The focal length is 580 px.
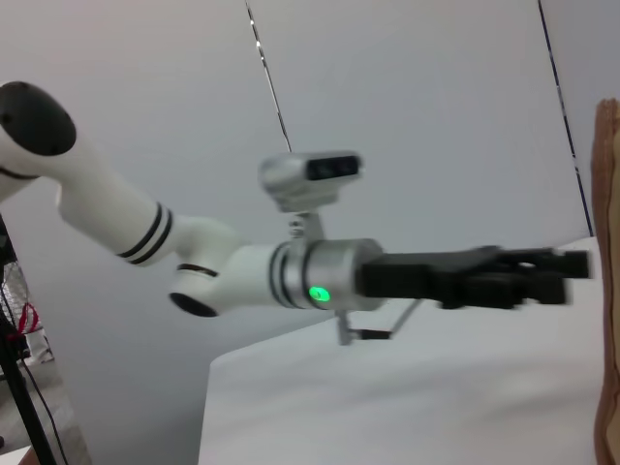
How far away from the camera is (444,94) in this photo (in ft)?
2.786

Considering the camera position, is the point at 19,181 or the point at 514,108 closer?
the point at 19,181

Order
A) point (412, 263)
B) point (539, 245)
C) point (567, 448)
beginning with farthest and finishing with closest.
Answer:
1. point (539, 245)
2. point (412, 263)
3. point (567, 448)

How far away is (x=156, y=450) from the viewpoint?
856 millimetres

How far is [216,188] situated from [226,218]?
4.4 centimetres

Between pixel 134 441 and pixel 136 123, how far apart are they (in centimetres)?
45.1

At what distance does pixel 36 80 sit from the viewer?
77.3cm

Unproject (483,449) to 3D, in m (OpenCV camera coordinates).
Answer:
(0.119, 0.154, 0.421)

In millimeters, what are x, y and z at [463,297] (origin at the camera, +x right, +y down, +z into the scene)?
(113, 49, 454)

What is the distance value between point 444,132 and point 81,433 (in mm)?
673

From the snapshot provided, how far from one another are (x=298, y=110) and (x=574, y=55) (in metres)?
0.388

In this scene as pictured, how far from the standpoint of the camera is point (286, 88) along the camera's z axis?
815 mm

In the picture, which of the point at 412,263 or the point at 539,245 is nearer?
the point at 412,263

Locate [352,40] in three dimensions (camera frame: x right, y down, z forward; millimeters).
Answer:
(49, -270, 820)

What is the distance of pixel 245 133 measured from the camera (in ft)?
2.674

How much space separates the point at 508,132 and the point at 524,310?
31.5 centimetres

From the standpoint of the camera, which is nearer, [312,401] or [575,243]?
[312,401]

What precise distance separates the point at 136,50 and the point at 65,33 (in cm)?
9.0

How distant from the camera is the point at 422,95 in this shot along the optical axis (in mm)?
845

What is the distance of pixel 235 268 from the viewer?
22.17 inches

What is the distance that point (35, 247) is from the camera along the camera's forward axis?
0.801m

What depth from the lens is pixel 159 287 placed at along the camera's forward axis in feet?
2.713

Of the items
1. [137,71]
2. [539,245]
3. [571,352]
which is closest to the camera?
[571,352]
